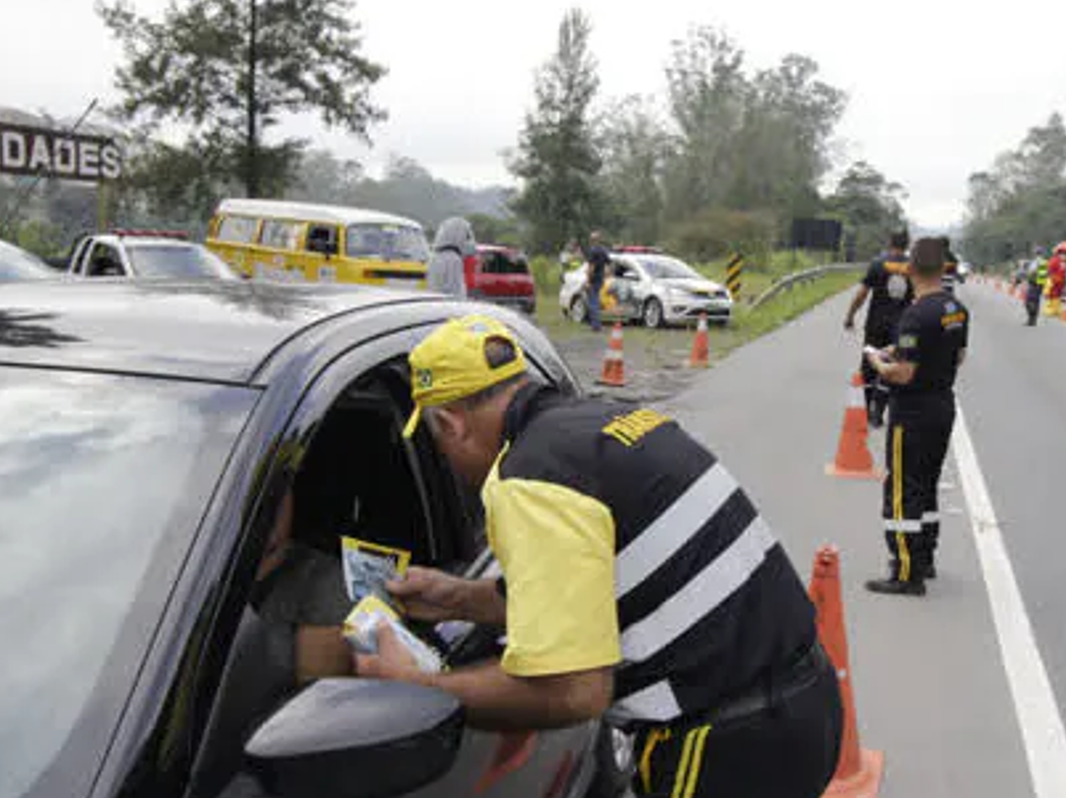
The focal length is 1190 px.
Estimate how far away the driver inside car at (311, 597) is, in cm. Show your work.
Edge pixels: (287, 488), (332, 676)
Physical span ~ 35.0 cm
Apparent span = sqrt((332 - 287)**2 + (676 - 488)**2) = 193 px
Distance = focal length * physical span / apparent span = 1190 * 35.0 / 193 = 215.8 cm
